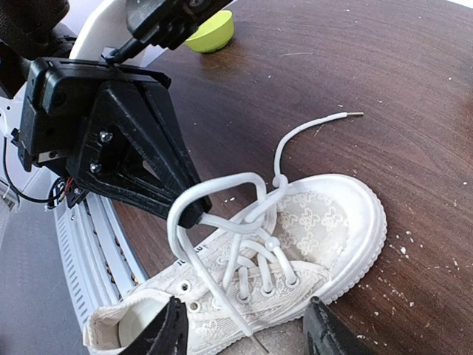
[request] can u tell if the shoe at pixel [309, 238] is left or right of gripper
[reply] Right.
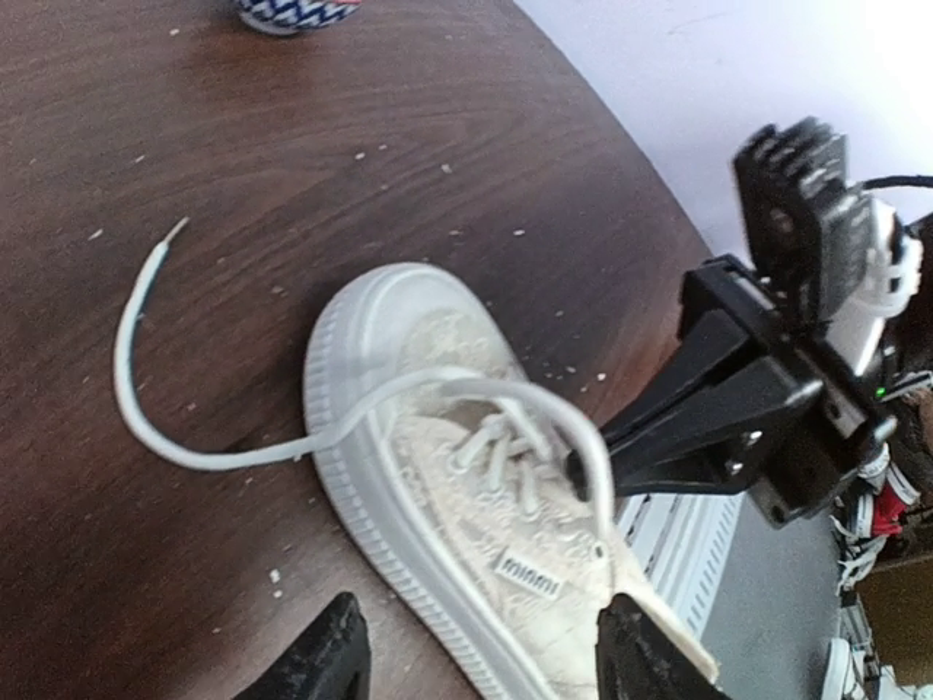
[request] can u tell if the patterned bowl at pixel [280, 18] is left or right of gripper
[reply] Left.
